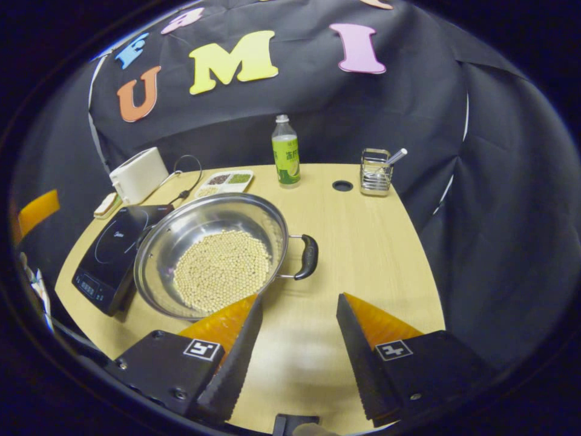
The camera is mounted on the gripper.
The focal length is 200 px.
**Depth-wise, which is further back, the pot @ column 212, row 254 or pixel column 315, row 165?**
pixel column 315, row 165

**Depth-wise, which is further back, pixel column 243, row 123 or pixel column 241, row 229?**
pixel column 243, row 123

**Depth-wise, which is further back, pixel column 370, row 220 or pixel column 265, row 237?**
pixel column 370, row 220

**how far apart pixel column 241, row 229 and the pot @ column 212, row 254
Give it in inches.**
3.0

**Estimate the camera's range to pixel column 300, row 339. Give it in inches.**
8.3

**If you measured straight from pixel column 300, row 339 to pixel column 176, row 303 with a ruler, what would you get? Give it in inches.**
7.4

